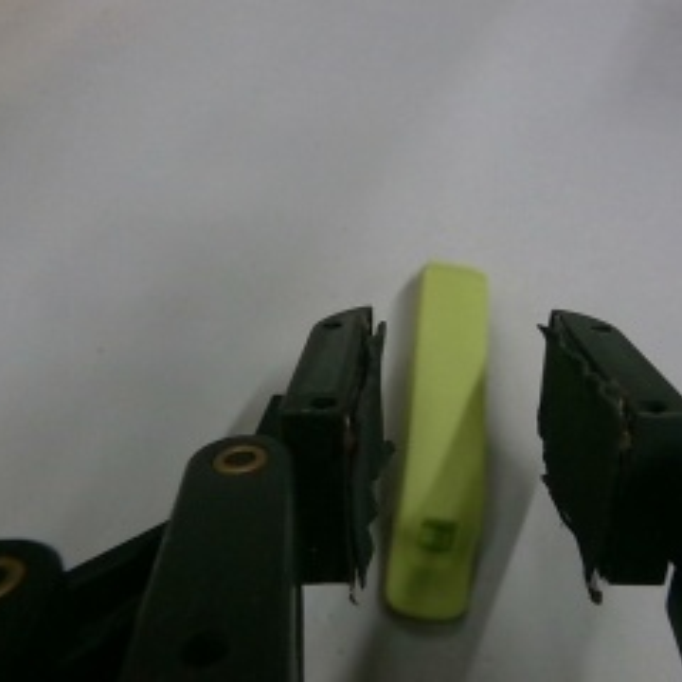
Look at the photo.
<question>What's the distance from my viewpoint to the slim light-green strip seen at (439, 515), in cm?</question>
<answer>around 9.6cm</answer>
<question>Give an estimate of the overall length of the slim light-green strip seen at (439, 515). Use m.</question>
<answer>around 0.063m</answer>
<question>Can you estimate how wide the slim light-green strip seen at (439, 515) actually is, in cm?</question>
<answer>around 1.3cm</answer>
